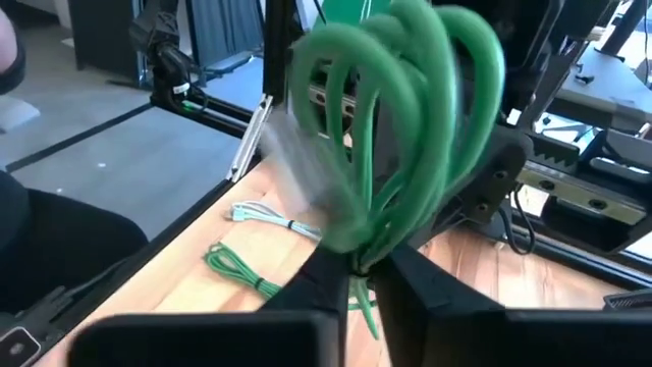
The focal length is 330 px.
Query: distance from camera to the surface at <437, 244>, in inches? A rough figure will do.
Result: It's roughly 19 inches from the lens.
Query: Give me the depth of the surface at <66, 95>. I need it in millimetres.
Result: Close to 2110 millimetres.
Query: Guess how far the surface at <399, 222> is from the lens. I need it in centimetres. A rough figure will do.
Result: Approximately 8 centimetres.
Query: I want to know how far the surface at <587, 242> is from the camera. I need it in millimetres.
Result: I'd estimate 160 millimetres.
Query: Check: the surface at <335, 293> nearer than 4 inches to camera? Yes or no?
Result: Yes
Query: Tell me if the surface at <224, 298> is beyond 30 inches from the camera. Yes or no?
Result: No
